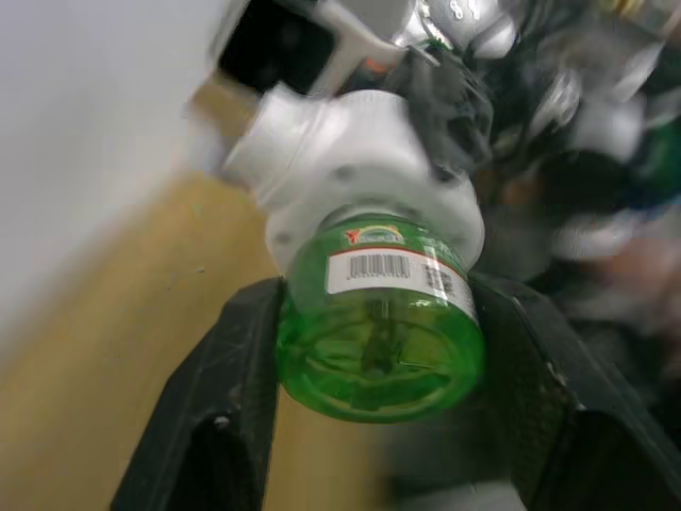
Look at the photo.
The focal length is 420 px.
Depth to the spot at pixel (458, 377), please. 8.6 centimetres
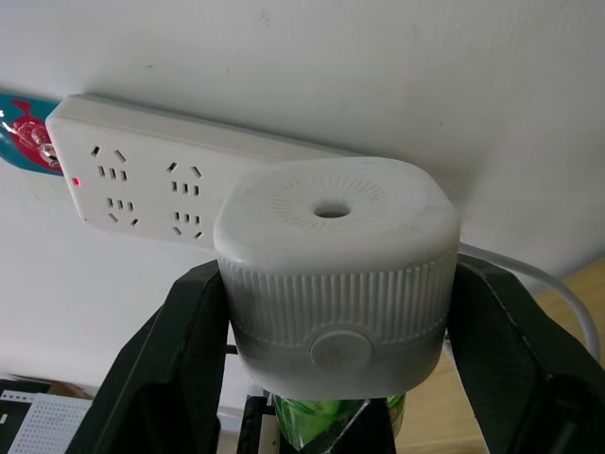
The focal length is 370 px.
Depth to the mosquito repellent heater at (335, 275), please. 7.1 centimetres
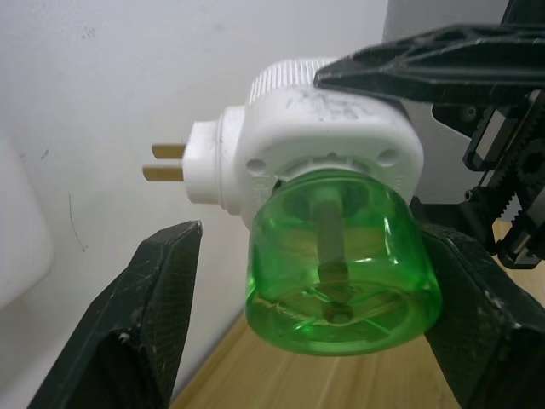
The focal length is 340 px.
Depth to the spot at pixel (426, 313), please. 7.2 centimetres
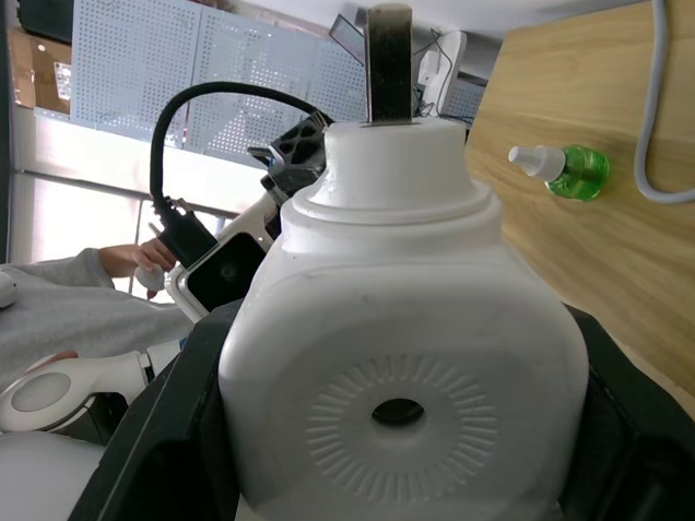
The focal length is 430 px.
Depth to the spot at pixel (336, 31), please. 115.0 centimetres
